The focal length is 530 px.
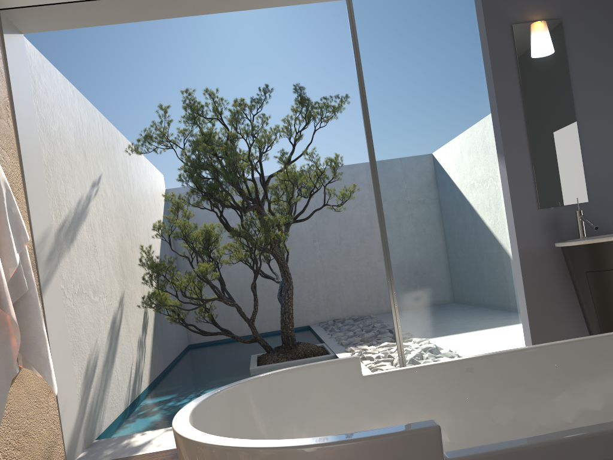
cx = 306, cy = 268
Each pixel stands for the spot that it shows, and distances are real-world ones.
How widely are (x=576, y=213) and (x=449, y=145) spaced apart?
950 mm

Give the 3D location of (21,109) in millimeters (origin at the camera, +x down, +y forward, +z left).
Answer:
(-1060, 3542, 1908)

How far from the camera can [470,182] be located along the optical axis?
12.1ft

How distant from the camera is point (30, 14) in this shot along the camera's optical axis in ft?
11.6

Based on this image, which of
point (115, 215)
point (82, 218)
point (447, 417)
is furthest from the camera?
point (115, 215)

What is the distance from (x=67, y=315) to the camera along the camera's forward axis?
12.6 ft

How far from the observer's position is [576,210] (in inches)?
143

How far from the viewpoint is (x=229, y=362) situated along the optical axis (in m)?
6.99

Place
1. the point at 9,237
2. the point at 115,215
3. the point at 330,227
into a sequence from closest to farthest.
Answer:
the point at 9,237 → the point at 115,215 → the point at 330,227

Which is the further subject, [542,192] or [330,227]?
[330,227]

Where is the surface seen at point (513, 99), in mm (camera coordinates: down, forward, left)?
(-1153, 3608, -1413)

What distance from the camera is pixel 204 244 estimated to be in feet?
22.5

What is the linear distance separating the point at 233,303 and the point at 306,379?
179 inches

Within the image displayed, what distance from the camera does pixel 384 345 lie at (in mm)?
6036

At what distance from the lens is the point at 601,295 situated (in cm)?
309

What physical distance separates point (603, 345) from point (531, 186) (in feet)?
6.15

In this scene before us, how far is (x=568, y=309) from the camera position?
3.63 meters

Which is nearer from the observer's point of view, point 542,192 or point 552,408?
point 552,408

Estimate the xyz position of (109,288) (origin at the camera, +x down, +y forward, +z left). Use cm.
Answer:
(19, 500, 186)

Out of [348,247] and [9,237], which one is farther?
[348,247]

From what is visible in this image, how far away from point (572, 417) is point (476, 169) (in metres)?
2.15

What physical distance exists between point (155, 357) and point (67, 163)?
293 cm

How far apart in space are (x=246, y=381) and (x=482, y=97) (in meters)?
2.87
